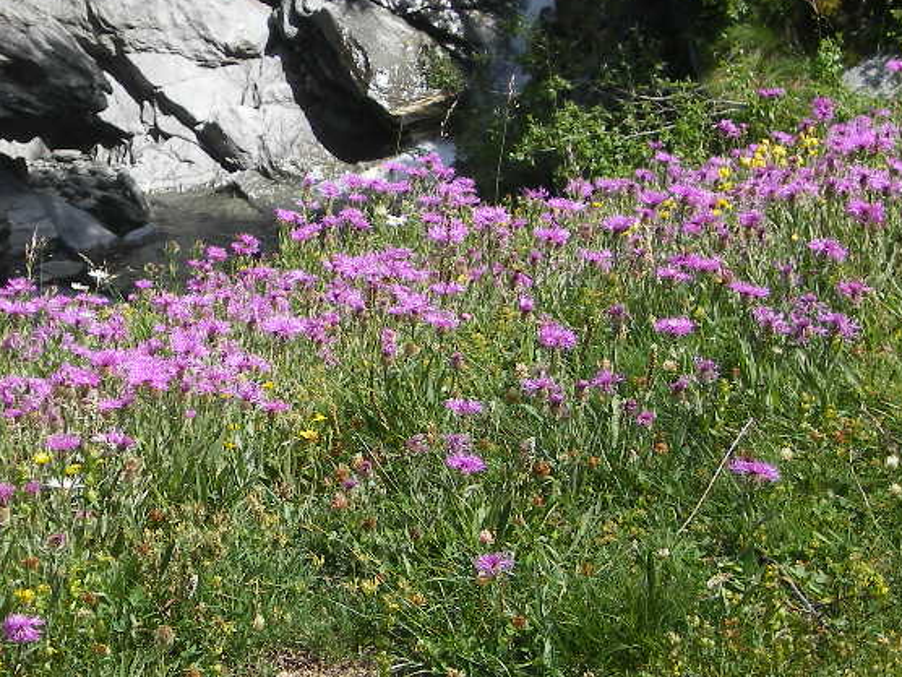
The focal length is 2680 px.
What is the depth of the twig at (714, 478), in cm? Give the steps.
Endpoints: (754, 418), (676, 535)
Real size ≈ 17.7 cm
Apparent size = √((754 − 676)² + (535 − 418)²) = 141 px
Depth = focal length × real size ÷ apparent size = 2680 × 17.7 ÷ 141 = 336.4 cm
